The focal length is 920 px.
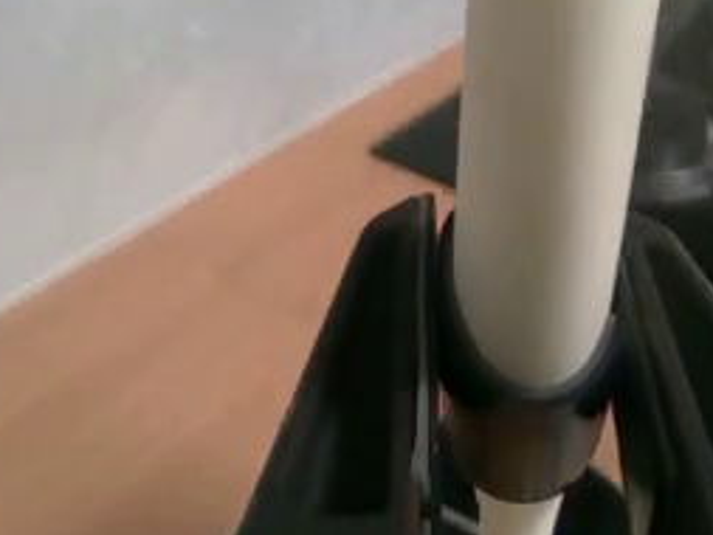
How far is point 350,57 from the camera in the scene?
0.88m

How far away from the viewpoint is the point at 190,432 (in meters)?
0.57

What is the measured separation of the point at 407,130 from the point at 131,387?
36.4 centimetres

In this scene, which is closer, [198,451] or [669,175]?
[198,451]

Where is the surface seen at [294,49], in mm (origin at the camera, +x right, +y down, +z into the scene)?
(-52, -193, 817)

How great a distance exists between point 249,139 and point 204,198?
0.08 metres

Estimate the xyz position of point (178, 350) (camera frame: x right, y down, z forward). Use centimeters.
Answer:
(-11.7, 5.6, 63.0)

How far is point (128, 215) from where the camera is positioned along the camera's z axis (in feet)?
2.43

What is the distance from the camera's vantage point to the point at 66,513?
1.743ft

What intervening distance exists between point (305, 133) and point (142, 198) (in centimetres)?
17.4

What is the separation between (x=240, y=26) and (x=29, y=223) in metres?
0.23

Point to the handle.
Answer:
[559, 97]

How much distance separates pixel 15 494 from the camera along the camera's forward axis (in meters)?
0.54

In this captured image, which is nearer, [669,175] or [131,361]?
[131,361]

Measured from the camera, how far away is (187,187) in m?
0.78

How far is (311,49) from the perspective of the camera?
83.3 centimetres

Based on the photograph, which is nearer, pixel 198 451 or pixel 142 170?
pixel 198 451

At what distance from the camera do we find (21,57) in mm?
620
